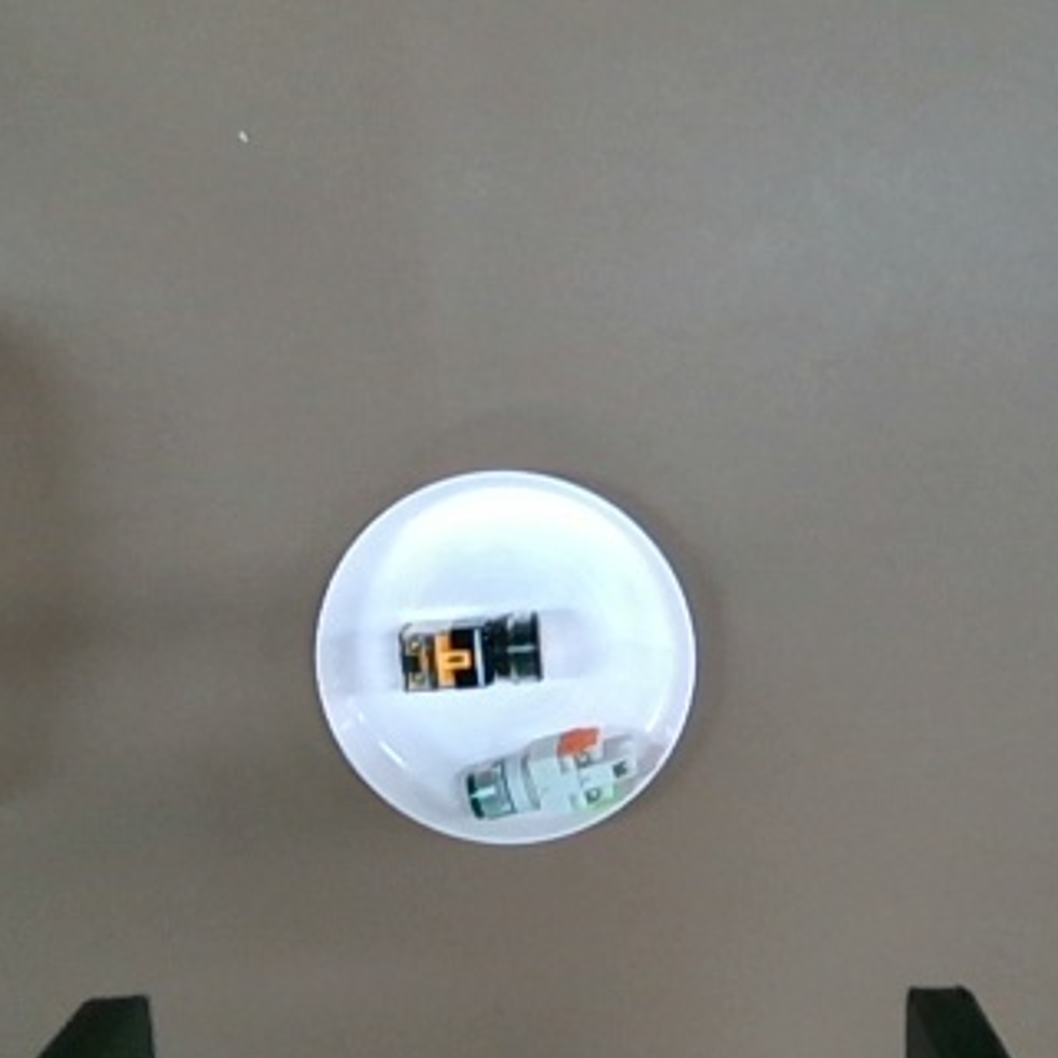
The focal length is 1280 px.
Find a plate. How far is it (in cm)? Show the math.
Location: (486, 545)
Edges: (318, 657), (693, 657)
Apparent size = 693 − 318 = 375 px
Actual size ≈ 18.3 cm
Depth = focal length × actual size ÷ apparent size = 1280 × 18.3 ÷ 375 = 62.5 cm
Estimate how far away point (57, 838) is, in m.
0.657
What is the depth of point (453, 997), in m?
0.660
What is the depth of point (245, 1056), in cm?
66.8
